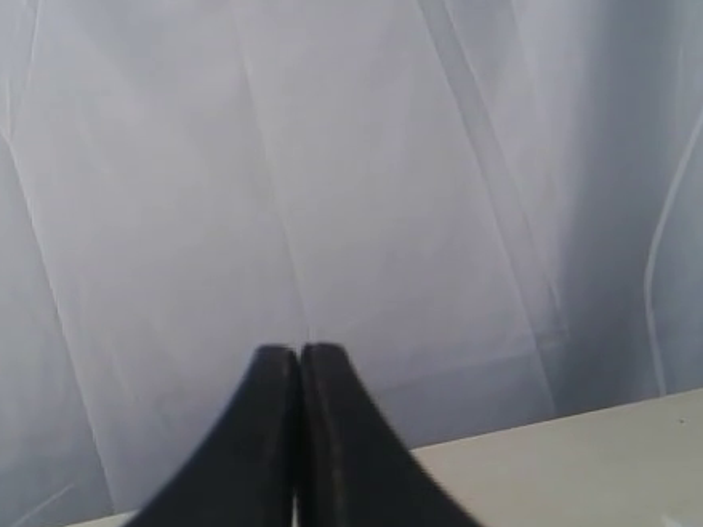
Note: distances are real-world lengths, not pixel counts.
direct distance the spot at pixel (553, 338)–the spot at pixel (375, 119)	29.7 cm
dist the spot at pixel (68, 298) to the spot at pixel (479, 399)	44.8 cm
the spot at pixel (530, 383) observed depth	86.2 cm
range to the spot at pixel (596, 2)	74.8 cm
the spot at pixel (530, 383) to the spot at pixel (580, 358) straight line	5.8 cm
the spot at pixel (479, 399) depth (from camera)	86.6 cm
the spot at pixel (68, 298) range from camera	82.5 cm
